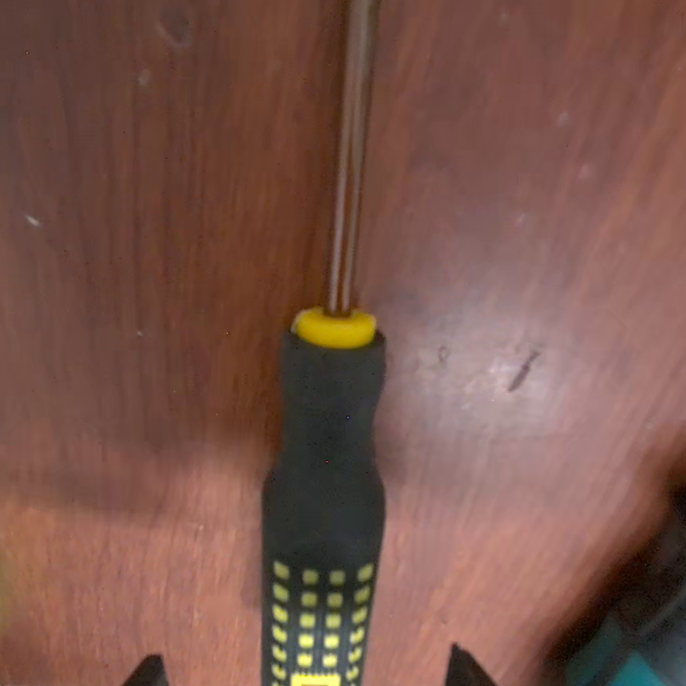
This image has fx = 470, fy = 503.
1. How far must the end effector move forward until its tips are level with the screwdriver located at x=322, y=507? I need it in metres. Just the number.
0.008
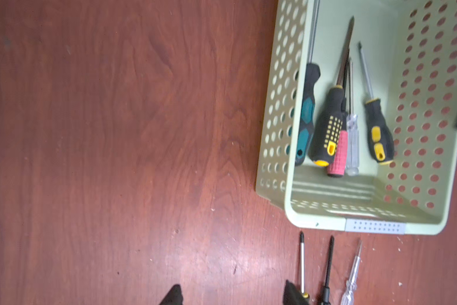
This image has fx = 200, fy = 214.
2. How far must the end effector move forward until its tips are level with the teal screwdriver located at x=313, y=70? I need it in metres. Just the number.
0.185
